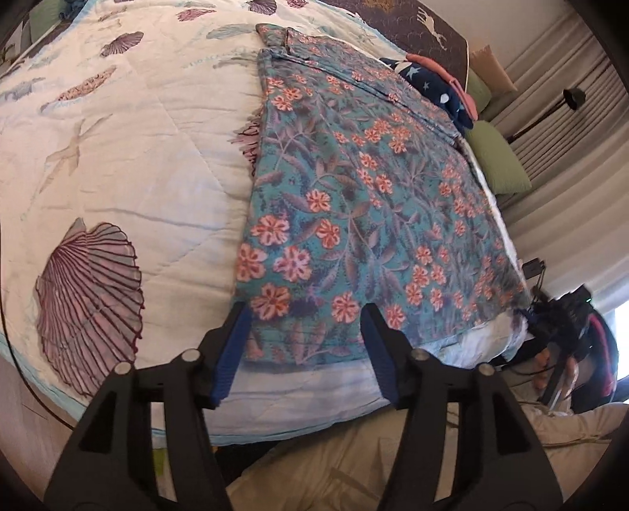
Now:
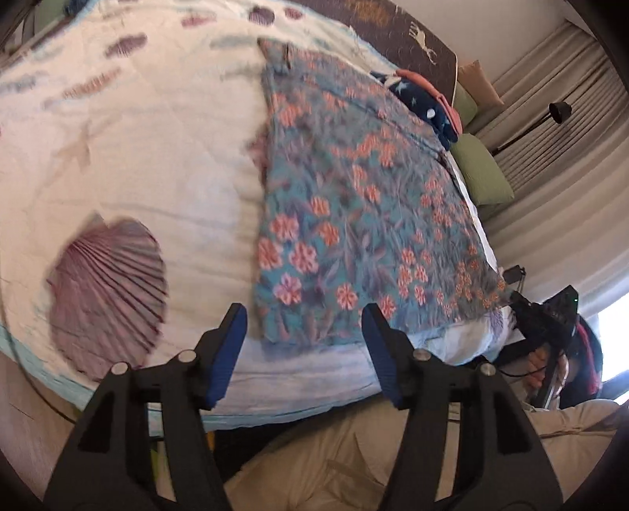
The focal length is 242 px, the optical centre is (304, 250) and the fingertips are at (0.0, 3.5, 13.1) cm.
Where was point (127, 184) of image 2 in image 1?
[111, 186]
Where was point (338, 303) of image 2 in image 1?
[334, 315]
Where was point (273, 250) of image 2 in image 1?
[254, 257]
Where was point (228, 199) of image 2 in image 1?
[213, 197]
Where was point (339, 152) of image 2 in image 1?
[345, 138]
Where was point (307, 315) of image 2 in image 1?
[293, 330]
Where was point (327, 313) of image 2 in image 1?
[318, 327]
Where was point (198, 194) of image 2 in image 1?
[180, 193]
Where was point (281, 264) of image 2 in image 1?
[263, 273]
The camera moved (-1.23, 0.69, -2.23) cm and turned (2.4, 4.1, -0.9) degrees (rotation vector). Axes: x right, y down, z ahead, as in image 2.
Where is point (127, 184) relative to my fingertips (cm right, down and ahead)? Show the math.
In image 1: (111, 186)
Lens distortion: too large to triangulate
Depth by eye ≈ 13.3 cm
Right of the camera ≈ -12.5 cm
Down from the camera ≈ -4.6 cm
Offset = (right, down, depth) − fingertips = (-12.5, -4.6, 13.3) − (0.0, 3.5, 13.1) = (-12.5, -8.1, 0.2) cm
Would the fingertips close on that exact spot? no
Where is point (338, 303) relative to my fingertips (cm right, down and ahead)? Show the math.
In image 1: (334, 315)
Lens distortion: small
Corrected for the turn = (334, 315) rotated by (-2.4, -4.1, 0.9) degrees = (316, 326)
Shift in y = 326 − 303 = 23 px
Pixels from centre = 326 − 250 = 76 px
Depth = (focal length × move down − pixels from centre × move ahead) / shift = (242 × 0.69 − 76 × (-2.23)) / 23 = (166.98 − (-169.48)) / 23 = 336.46 / 23 = 14.6 cm
Right of the camera = (x − centre x) × depth / focal length = (338 − 304) × 14.6 / 242 = 2.1 cm
Down from the camera = (y − centre y) × depth / focal length = (303 − 250) × 14.6 / 242 = 3.2 cm
Offset = (right, down, depth) − fingertips = (2.1, 3.2, 14.6) − (0.0, 3.5, 13.1) = (2.1, -0.3, 1.5) cm
Would the fingertips close on that exact spot? no
